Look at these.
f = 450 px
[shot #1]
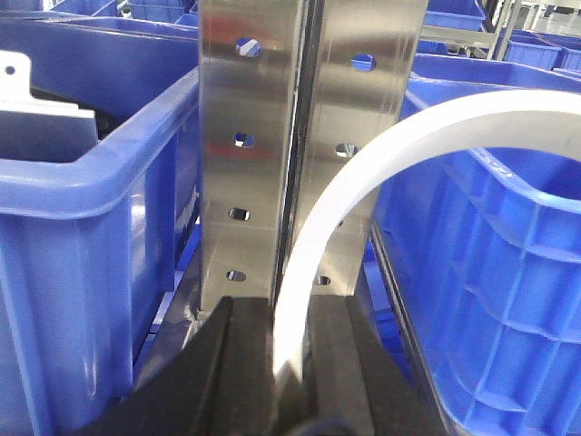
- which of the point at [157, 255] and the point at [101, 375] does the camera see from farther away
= point at [157, 255]
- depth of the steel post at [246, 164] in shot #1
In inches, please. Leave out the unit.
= 10.0
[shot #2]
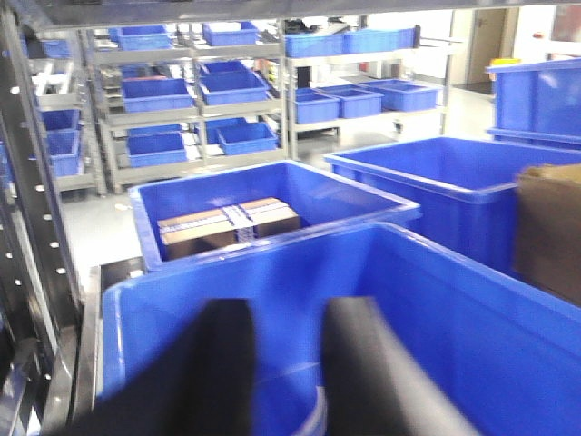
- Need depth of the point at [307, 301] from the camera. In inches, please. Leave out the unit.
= 20.8
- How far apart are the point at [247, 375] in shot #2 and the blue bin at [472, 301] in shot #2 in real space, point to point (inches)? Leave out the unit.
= 13.7
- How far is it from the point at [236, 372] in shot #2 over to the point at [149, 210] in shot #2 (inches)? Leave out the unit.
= 32.8
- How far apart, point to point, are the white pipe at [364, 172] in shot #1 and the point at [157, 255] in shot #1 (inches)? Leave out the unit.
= 9.2
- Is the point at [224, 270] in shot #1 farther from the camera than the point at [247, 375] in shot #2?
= Yes.
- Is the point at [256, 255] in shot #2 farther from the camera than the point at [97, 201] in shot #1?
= Yes.
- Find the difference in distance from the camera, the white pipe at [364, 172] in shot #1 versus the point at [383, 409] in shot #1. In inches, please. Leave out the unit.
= 1.5
